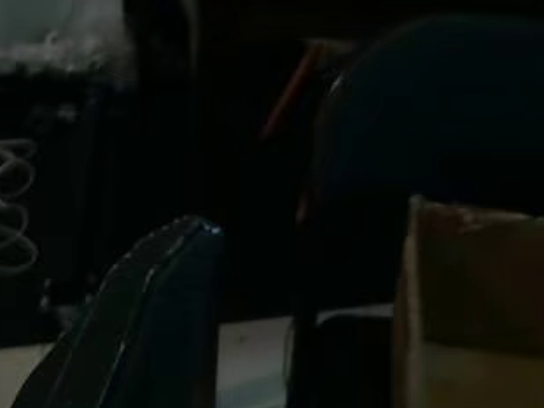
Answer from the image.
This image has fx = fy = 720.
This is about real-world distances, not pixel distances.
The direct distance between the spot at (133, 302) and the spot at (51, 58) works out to 159.7 cm.
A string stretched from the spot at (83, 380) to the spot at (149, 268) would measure 1.9 cm.
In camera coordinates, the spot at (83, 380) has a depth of 7.6 cm.
